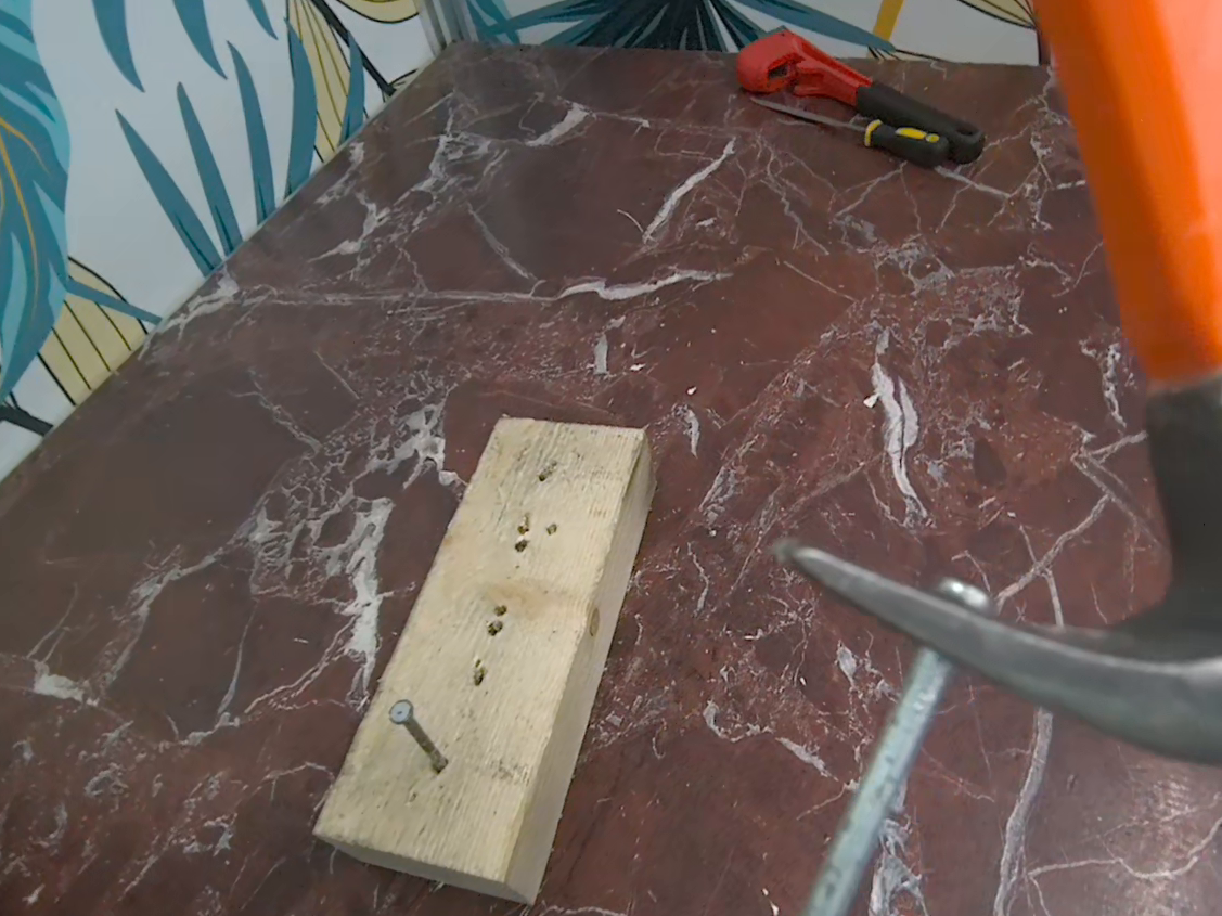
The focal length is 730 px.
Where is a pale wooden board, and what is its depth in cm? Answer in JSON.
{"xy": [564, 479], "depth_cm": 34.8}
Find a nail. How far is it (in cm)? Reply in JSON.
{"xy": [404, 710], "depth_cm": 24.4}
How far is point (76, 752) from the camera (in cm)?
35.3
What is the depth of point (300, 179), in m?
0.659
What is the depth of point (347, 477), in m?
0.426
